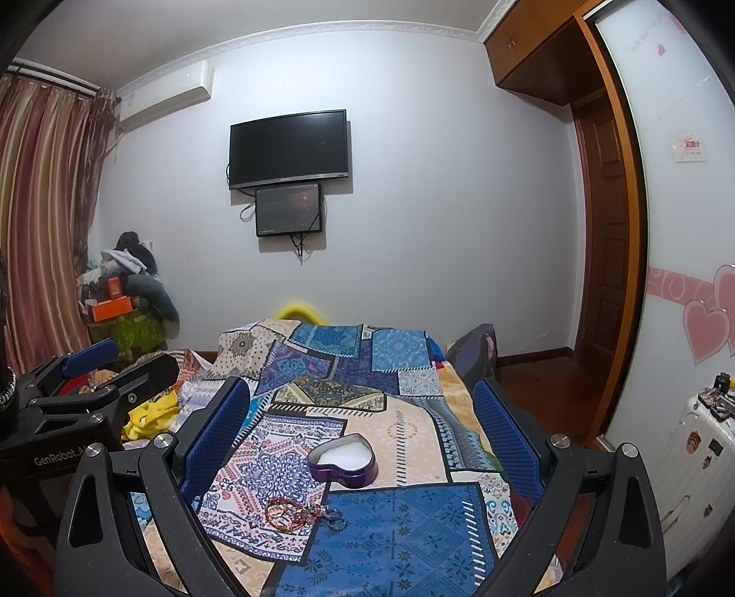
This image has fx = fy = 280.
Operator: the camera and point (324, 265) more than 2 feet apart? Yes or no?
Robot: Yes.
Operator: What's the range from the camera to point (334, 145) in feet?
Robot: 4.7 feet.
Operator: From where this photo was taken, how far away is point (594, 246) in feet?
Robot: 4.8 feet.
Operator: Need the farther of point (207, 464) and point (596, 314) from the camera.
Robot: Point (596, 314).
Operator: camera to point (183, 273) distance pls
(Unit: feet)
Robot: 5.4 feet.
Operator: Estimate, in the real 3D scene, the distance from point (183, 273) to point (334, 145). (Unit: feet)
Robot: 4.2 feet.
